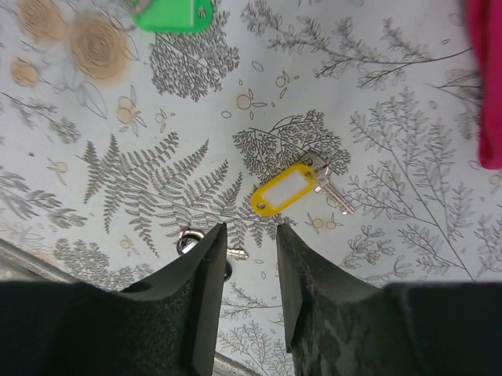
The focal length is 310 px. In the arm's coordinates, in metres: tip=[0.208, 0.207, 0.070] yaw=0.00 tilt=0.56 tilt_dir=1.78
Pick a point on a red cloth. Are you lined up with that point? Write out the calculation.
Red cloth: pixel (480, 23)
Where the gripper would land: (265, 190)
Error right in the picture: about 0.110 m
Error up in the picture: about 0.096 m
Picture right, in the arm's axes = (cos(yaw), sin(yaw)) = (cos(0.00), sin(0.00)) = (1.000, 0.000)
Picture up, in the arm's axes = (-sin(yaw), cos(yaw)) = (0.000, 1.000)
Move = error right * picture right + error up * picture up = 0.110 * (1.000, 0.000) + 0.096 * (0.000, 1.000) = (0.110, 0.096) m
Target = tip + move = (0.208, 0.207) + (0.110, 0.096) = (0.318, 0.303) m
Length of the move = sqrt(0.110^2 + 0.096^2) = 0.146 m
Lined up (within 0.02 m)? 0.146 >= 0.02, so no
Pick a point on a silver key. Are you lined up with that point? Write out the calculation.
Silver key: pixel (311, 160)
Where the gripper would land: (265, 190)
Error right in the picture: about 0.029 m
Error up in the picture: about 0.021 m
Picture right, in the arm's axes = (cos(yaw), sin(yaw)) = (cos(0.00), sin(0.00)) = (1.000, 0.000)
Picture up, in the arm's axes = (-sin(yaw), cos(yaw)) = (0.000, 1.000)
Move = error right * picture right + error up * picture up = 0.029 * (1.000, 0.000) + 0.021 * (0.000, 1.000) = (0.029, 0.021) m
Target = tip + move = (0.208, 0.207) + (0.029, 0.021) = (0.237, 0.228) m
Length of the move = sqrt(0.029^2 + 0.021^2) = 0.036 m
Lined up (within 0.02 m)? 0.036 >= 0.02, so no
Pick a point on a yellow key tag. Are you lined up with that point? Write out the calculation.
Yellow key tag: pixel (295, 182)
Where the gripper would land: (265, 190)
Error right in the picture: about 0.020 m
Error up in the picture: about 0.006 m
Picture right, in the arm's axes = (cos(yaw), sin(yaw)) = (cos(0.00), sin(0.00)) = (1.000, 0.000)
Picture up, in the arm's axes = (-sin(yaw), cos(yaw)) = (0.000, 1.000)
Move = error right * picture right + error up * picture up = 0.020 * (1.000, 0.000) + 0.006 * (0.000, 1.000) = (0.020, 0.006) m
Target = tip + move = (0.208, 0.207) + (0.020, 0.006) = (0.228, 0.213) m
Length of the move = sqrt(0.020^2 + 0.006^2) = 0.021 m
Lined up (within 0.02 m)? 0.021 >= 0.02, so no
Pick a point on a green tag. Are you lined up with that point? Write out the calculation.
Green tag: pixel (166, 16)
Where the gripper would land: (265, 190)
Error right in the picture: about -0.057 m
Error up in the picture: about 0.106 m
Picture right, in the arm's axes = (cos(yaw), sin(yaw)) = (cos(0.00), sin(0.00)) = (1.000, 0.000)
Picture up, in the arm's axes = (-sin(yaw), cos(yaw)) = (0.000, 1.000)
Move = error right * picture right + error up * picture up = -0.057 * (1.000, 0.000) + 0.106 * (0.000, 1.000) = (-0.057, 0.106) m
Target = tip + move = (0.208, 0.207) + (-0.057, 0.106) = (0.151, 0.313) m
Length of the move = sqrt((-0.057)^2 + 0.106^2) = 0.120 m
Lined up (within 0.02 m)? 0.120 >= 0.02, so no
